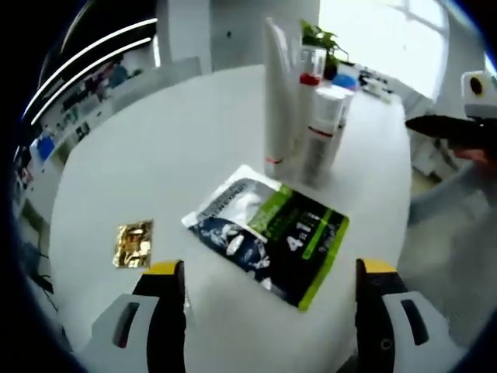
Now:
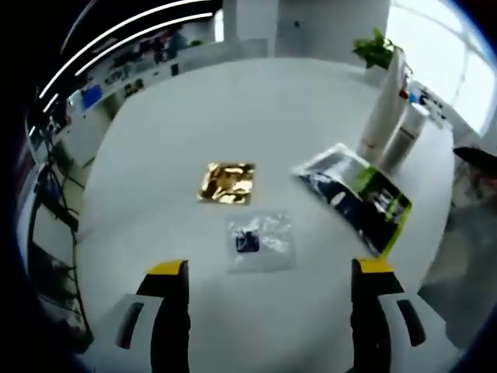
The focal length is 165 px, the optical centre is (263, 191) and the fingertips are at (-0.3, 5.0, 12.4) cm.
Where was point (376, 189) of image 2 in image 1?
[290, 218]
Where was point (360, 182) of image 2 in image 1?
[266, 214]
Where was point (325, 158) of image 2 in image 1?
[224, 192]
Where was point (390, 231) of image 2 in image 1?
[315, 269]
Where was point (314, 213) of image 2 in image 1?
[207, 268]
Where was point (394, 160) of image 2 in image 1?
[312, 170]
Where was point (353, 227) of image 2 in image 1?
[256, 280]
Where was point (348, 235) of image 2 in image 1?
[250, 291]
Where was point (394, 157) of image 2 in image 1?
[312, 166]
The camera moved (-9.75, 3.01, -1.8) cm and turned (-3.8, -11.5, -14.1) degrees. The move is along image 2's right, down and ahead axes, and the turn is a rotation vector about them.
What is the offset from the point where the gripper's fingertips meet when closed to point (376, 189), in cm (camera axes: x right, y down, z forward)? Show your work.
In image 1: (290, 218)
Lens distortion: too large to triangulate
Depth ≈ 18.9 cm
Right of the camera ≈ 15.4 cm
Down from the camera ≈ -0.2 cm
From the fingertips = (right, down, depth) − fingertips = (15.4, -0.2, 18.9) − (-0.3, 5.0, 12.4) = (15.7, -5.2, 6.5) cm
Between the fingers? no
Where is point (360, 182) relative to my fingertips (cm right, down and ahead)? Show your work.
In image 1: (266, 214)
Lens distortion: too large to triangulate
Depth ≈ 19.7 cm
Right of the camera ≈ 13.2 cm
Down from the camera ≈ -1.2 cm
From the fingertips = (right, down, depth) − fingertips = (13.2, -1.2, 19.7) − (-0.3, 5.0, 12.4) = (13.5, -6.2, 7.3) cm
Between the fingers? no
